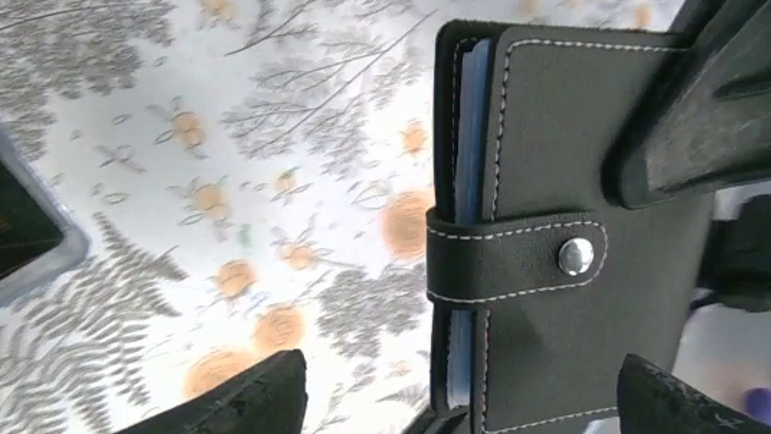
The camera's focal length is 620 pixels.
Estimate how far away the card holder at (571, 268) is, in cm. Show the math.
Physical size ≈ 10.3 cm
Opposite edges: (557, 421), (580, 28)
Size in pixels = √((580 − 557)² + (421 − 28)²) = 394 px
Depth = focal length × physical size / size in pixels = 620 × 10.3 / 394 = 16.2 cm
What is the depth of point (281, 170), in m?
0.331
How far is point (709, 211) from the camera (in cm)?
17.7
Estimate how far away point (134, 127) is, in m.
0.282
